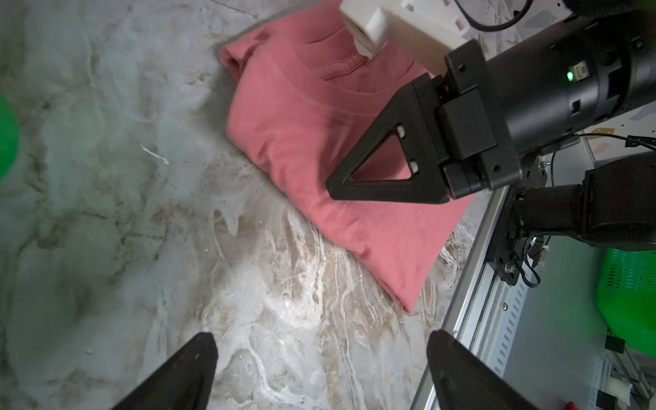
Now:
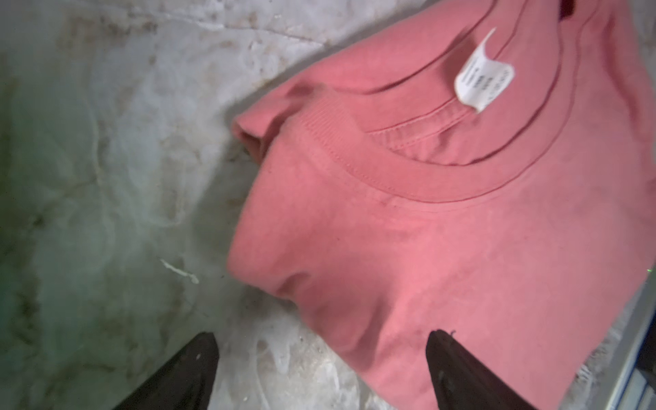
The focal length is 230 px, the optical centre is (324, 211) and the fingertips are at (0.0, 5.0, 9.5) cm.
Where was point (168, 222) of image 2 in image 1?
[145, 119]
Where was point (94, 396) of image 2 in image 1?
[91, 235]
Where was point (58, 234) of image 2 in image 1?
[61, 116]
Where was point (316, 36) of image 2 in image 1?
[247, 10]
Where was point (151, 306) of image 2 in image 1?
[133, 176]
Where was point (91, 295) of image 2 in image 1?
[87, 163]
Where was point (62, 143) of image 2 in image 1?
[63, 54]
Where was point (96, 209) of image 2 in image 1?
[90, 103]
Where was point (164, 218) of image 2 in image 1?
[142, 116]
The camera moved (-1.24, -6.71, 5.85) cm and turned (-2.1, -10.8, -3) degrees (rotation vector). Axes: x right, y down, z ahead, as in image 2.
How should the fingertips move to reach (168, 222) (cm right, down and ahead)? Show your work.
Same point in image 1: (145, 119)
Lens distortion: small, but non-square pixels can throw off triangulation
Depth by eye ~ 9.7 cm
Right of the camera = (x - centre x) * depth / focal length = (168 - 324) * 9.7 / 230 = -6.6 cm
Down from the camera = (y - centre y) * depth / focal length = (222 - 211) * 9.7 / 230 = 0.5 cm
Offset = (right, down, depth) - fingertips = (-6.6, 0.5, 9.7) - (0.0, 5.0, 9.5) = (-6.6, -4.5, 0.2) cm
Between the fingers? no
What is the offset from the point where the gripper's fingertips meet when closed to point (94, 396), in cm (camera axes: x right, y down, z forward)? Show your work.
Same point in image 1: (91, 235)
Lens distortion: small
With the camera's turn undone = (91, 235) rotated by (2.1, 10.8, 3) degrees = (165, 214)
Shift in y = 214 - 396 = -182 px
Pixels from centre = 214 - 211 = 3 px
Depth = (focal length * move down - pixels from centre * move ahead) / shift = (230 * (-6.71) - 3 * 5.85) / (-182) = (-1543.3 - 17.55) / (-182) = -1560.85 / (-182) = 8.6 cm
Right of the camera ~ -8.6 cm
Down from the camera ~ 6.5 cm
Offset = (right, down, depth) - fingertips = (-8.6, 6.5, 8.6) - (0.0, 5.0, 9.5) = (-8.6, 1.5, -0.9) cm
Between the fingers? no
